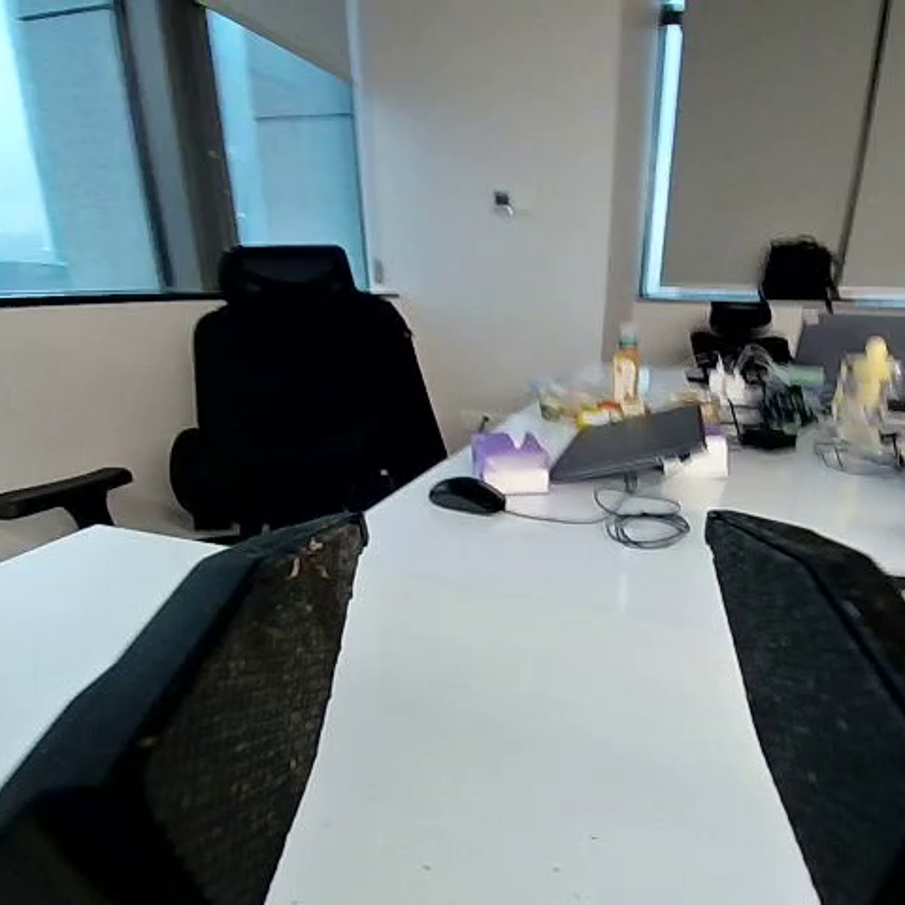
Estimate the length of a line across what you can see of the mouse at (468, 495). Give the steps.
Physical size: about 9.1 cm
Endpoints: (430, 495), (502, 495)
Size in pixels = 502 - 430 = 72 px
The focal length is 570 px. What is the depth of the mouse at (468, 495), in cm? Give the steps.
Depth = focal length * physical size / size in pixels = 570 * 9.1 / 72 = 72.0 cm
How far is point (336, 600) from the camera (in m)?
0.086
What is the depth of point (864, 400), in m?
1.070
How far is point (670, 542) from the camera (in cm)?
65.1
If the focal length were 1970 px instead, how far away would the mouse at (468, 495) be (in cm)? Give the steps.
Depth = focal length * physical size / size in pixels = 1970 * 9.1 / 72 = 249.0 cm
